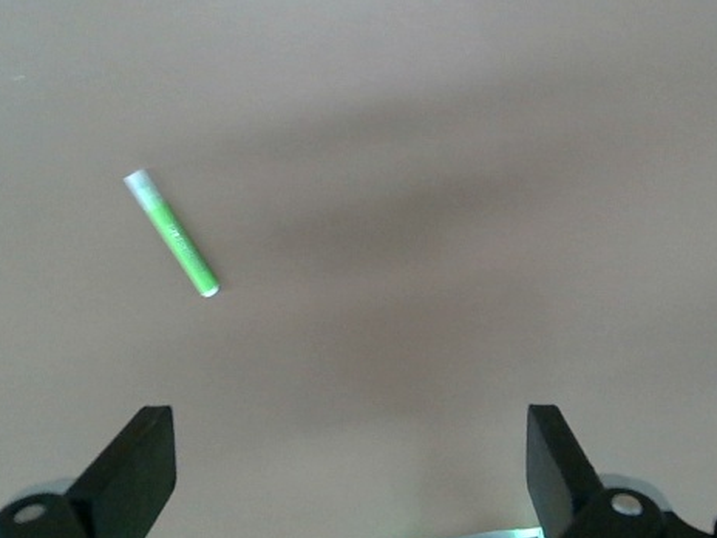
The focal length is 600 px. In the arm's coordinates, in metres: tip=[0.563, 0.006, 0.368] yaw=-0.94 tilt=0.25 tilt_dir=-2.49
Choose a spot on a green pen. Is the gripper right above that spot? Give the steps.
Green pen: at (139, 181)
Going straight down, the gripper lands at: (373, 119)
Gap right in the picture ≈ -0.207 m
Gap up in the picture ≈ -0.049 m
Picture right, in the arm's axes = (cos(yaw), sin(yaw)) = (cos(-0.94), sin(-0.94)) = (0.590, -0.808)
Picture up, in the arm's axes = (-sin(yaw), cos(yaw)) = (0.808, 0.590)
Move = gap right × picture right + gap up × picture up = -0.207 × (0.590, -0.808) + (-0.049) × (0.808, 0.590) = (-0.162, 0.138) m
New position = tip + move = (0.563, 0.006) + (-0.162, 0.138) = (0.401, 0.144) m
Length of the move = √((-0.162)² + 0.138²) = 0.213 m
Lined up (within 0.02 m)? 0.213 ≥ 0.02, so no
